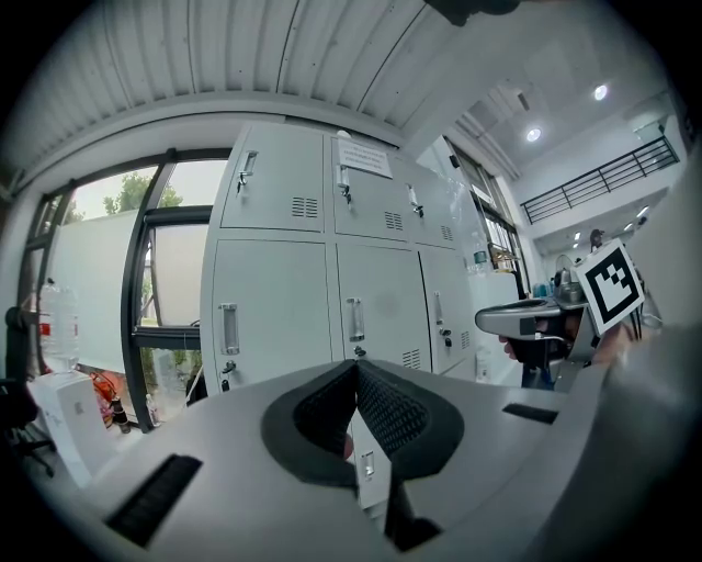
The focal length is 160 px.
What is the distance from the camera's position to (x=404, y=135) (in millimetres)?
1320

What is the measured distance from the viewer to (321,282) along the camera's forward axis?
0.391 m

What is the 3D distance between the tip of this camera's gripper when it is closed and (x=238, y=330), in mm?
316

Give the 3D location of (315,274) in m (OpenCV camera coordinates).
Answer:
(-0.088, -0.013, 0.389)

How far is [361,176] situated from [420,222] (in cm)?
27.4

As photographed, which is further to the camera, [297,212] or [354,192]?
[354,192]

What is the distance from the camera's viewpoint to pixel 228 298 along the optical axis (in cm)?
30.4

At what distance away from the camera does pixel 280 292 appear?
350 mm

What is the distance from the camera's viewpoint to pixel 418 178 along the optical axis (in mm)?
648

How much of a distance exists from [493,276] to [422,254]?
0.397 meters

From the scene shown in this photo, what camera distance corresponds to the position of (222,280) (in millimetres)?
305

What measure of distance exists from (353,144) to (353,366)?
0.731 metres

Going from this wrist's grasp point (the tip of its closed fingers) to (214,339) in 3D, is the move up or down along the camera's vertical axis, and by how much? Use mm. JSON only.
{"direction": "down", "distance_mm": 71}

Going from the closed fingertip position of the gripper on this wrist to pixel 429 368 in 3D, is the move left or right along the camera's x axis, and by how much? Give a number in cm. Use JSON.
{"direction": "right", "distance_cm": 23.9}

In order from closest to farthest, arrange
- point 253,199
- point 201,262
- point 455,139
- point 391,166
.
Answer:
point 253,199 < point 391,166 < point 201,262 < point 455,139

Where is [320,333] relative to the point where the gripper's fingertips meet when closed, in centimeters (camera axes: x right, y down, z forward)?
(-8.0, 6.8, 25.7)

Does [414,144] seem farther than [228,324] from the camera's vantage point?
Yes

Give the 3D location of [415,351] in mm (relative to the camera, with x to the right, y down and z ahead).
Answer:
(189, 215, 457)

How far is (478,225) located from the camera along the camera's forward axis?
2.897 ft

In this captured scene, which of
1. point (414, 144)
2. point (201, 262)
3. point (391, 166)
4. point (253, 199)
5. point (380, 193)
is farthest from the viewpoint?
point (414, 144)

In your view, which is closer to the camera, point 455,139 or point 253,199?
point 253,199

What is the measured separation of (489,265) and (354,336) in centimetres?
78.5

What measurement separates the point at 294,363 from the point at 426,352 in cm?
38.9

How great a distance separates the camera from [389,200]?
540 mm

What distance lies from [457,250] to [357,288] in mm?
524

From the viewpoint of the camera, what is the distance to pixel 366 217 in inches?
19.02

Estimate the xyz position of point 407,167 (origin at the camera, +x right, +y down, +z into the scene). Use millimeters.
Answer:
(247, -506, 636)
